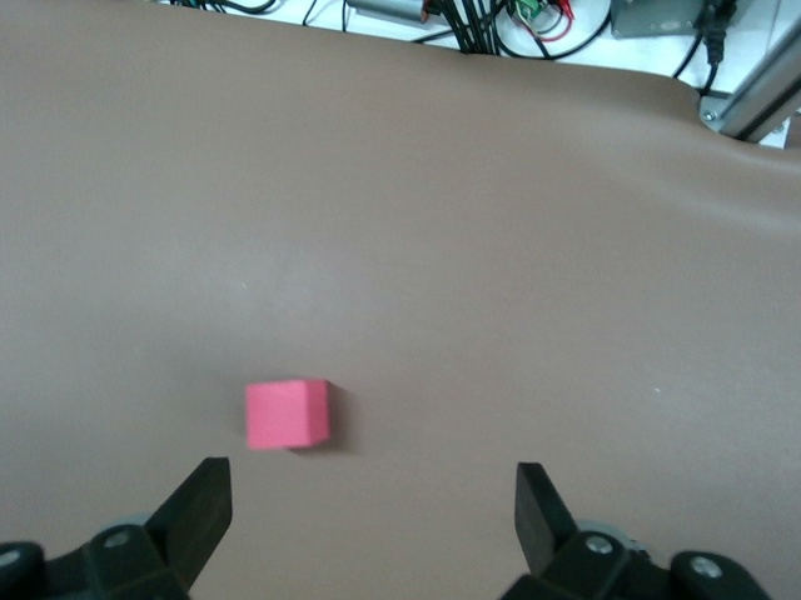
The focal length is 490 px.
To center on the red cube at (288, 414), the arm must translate left.
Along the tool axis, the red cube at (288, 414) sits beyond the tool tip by 27.2 centimetres.
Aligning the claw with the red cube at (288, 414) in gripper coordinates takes 9.6 centimetres left and 6.1 centimetres down.
